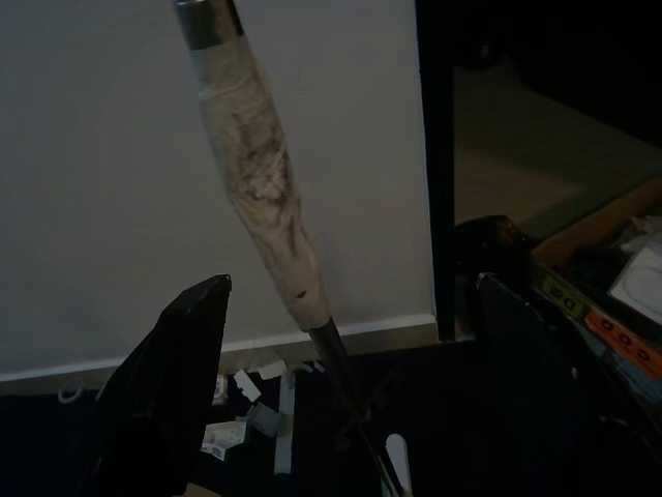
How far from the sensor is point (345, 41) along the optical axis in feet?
1.235

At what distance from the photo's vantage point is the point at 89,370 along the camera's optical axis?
805mm

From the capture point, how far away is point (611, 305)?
0.590 metres

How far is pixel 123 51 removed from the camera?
376 millimetres

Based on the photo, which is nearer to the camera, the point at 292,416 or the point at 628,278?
the point at 628,278

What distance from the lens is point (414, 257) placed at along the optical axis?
596 millimetres

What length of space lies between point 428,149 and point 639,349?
0.390 meters

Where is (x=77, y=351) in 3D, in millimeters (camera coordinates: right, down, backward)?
(-482, 192, -773)

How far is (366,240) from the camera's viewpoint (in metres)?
0.568

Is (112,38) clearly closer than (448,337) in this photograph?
Yes

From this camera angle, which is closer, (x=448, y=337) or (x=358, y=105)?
(x=358, y=105)

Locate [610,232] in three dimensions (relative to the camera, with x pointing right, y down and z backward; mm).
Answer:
(507, -33, -730)

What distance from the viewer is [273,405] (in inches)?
29.39

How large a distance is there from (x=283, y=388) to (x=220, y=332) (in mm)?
704

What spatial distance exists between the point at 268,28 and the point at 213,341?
35.1 centimetres

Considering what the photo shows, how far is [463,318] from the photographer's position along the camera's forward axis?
786 millimetres

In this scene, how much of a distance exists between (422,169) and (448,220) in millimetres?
87
